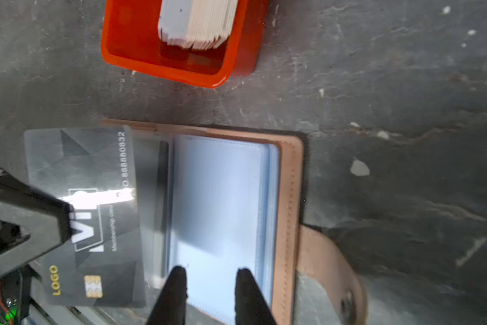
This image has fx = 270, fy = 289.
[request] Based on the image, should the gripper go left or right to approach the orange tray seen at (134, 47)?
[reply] left
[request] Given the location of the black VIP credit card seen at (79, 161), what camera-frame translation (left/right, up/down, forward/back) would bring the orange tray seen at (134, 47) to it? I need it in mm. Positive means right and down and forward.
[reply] [-12, 63, -48]
